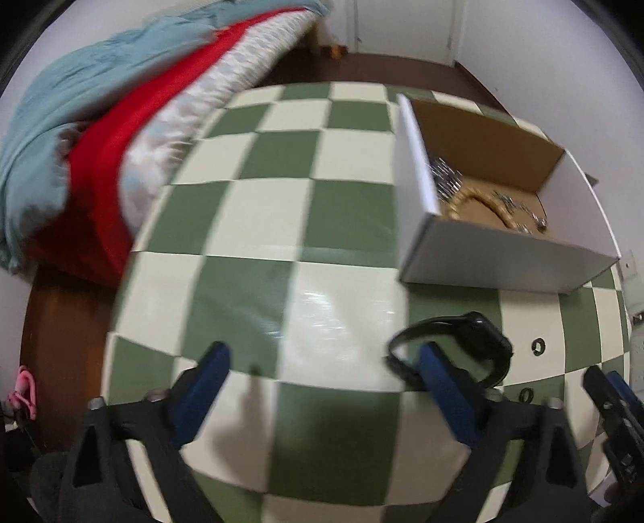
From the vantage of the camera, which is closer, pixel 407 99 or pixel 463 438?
pixel 463 438

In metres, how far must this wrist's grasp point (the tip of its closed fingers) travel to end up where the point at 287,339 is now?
0.03

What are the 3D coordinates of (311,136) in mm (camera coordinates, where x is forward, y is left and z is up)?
(232, 13, 144)

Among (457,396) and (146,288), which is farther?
(146,288)

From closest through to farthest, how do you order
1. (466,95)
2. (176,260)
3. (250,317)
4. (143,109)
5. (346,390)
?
(346,390), (250,317), (176,260), (143,109), (466,95)

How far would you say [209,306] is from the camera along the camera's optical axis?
0.16 m

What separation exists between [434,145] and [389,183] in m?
0.06

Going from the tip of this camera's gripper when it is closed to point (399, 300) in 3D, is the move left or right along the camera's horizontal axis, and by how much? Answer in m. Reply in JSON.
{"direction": "right", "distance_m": 0.049}

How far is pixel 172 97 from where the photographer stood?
282 mm

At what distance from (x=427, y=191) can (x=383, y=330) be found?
0.287ft

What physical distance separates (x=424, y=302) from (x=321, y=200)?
11.1 cm

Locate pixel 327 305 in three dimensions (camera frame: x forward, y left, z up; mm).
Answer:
(157, -2, -21)

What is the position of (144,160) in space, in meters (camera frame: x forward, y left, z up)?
(0.235, 0.236, 0.148)

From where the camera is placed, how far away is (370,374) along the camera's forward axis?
0.14 metres

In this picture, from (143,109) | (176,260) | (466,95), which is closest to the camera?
(176,260)

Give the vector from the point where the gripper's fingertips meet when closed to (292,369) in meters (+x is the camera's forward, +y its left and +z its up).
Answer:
(0.011, 0.019, -0.024)

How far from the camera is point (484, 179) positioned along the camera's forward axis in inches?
7.65

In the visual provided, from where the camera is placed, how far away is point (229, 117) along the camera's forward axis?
26.8 cm

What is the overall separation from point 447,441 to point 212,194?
0.894 feet

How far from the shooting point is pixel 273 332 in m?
0.15

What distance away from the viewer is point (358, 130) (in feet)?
0.76

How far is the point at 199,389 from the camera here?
0.08m

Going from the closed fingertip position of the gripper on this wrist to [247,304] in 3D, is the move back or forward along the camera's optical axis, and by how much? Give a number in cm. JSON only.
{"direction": "forward", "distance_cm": 3.0}

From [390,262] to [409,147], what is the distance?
0.08 metres

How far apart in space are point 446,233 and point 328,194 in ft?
0.38

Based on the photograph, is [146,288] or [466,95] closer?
[146,288]

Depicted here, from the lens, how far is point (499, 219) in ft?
0.58
